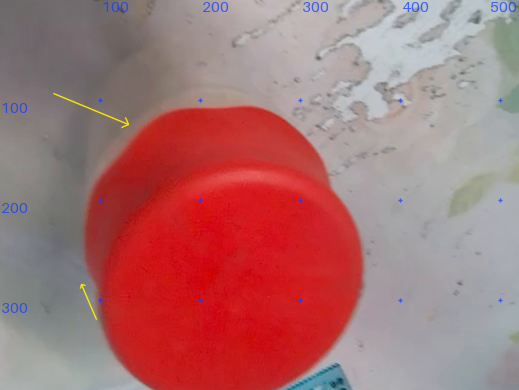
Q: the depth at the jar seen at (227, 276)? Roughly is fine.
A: 11 cm from the camera.
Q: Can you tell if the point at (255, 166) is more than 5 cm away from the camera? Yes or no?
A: Yes.
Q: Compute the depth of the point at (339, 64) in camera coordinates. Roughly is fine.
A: It's roughly 24 cm from the lens.
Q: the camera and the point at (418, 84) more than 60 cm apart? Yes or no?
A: No.
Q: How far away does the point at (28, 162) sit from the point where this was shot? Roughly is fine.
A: 22 cm or so.
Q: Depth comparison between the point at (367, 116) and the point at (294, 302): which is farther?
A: The point at (367, 116) is farther.
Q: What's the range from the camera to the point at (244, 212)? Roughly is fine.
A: The depth is 11 cm.
